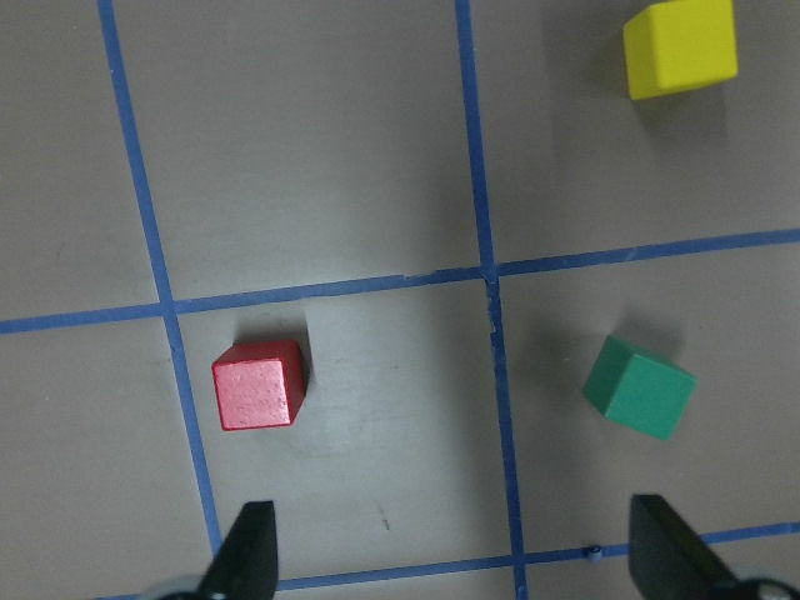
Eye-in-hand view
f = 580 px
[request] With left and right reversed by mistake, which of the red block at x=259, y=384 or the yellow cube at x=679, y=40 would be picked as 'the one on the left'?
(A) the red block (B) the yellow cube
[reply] B
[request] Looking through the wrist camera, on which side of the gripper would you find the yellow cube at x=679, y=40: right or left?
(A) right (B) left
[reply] A
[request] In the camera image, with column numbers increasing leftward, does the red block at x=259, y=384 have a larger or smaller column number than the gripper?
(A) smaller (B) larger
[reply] B
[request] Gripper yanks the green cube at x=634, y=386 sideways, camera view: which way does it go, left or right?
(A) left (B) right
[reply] A
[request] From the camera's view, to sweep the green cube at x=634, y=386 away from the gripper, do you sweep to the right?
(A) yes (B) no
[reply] A
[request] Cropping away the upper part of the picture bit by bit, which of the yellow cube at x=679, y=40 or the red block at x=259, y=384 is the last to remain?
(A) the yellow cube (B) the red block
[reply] B
